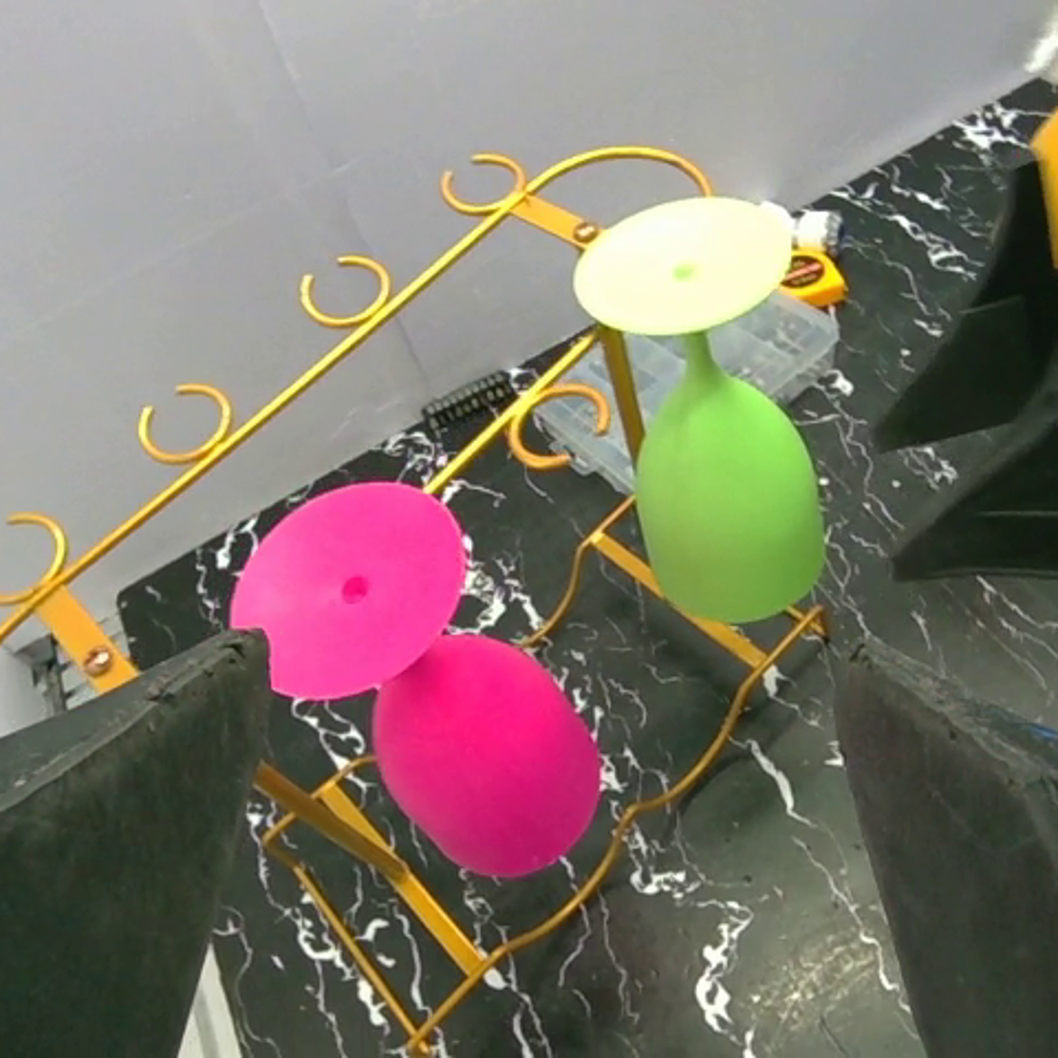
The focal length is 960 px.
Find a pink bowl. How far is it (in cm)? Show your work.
Position in the image: (486, 748)
Edge pixels: (415, 819), (564, 695)
Size in pixels = √((564 - 415)² + (819 - 695)²) = 194 px
True size ≈ 7.3 cm
Distance from the camera = focal length · true size / size in pixels = 960 · 7.3 / 194 = 36.1 cm
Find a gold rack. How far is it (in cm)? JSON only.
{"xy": [479, 959], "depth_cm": 50.1}
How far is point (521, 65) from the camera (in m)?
0.65
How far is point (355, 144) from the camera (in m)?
0.63
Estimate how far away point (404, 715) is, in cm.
33.5
